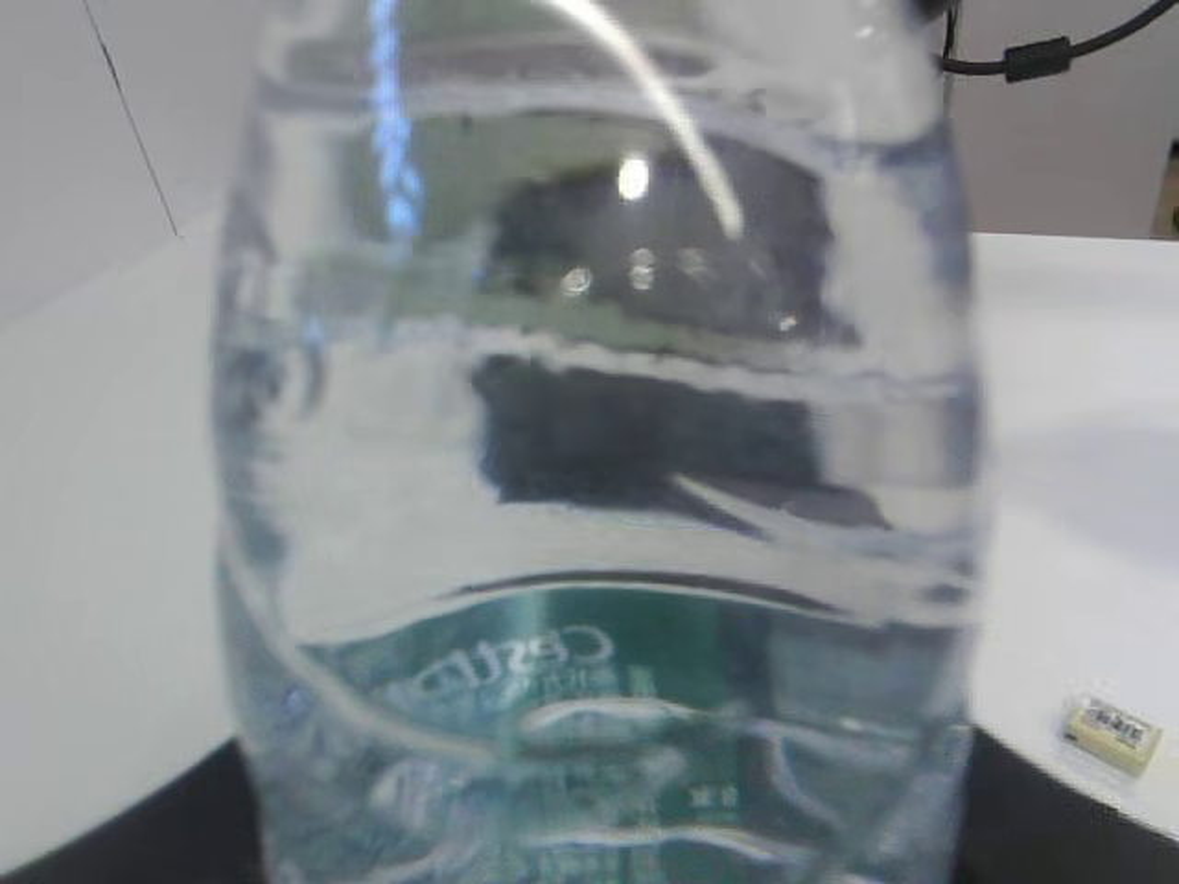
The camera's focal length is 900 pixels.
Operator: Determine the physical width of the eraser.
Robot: 0.9 inches.
